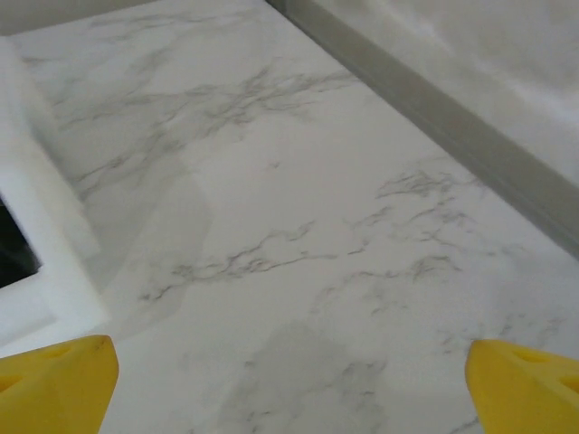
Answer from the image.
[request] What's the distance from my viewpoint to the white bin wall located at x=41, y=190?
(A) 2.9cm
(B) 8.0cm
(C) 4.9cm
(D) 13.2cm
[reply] (D) 13.2cm
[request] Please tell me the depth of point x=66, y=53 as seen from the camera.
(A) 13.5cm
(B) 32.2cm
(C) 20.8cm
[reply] (B) 32.2cm
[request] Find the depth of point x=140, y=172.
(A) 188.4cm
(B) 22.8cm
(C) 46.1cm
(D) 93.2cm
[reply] (B) 22.8cm
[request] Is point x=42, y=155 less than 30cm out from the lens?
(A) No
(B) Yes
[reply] (B) Yes
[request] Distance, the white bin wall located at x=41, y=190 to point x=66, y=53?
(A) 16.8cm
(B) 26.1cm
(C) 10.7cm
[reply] (B) 26.1cm
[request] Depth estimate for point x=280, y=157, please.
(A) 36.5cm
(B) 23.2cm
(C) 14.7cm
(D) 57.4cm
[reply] (B) 23.2cm
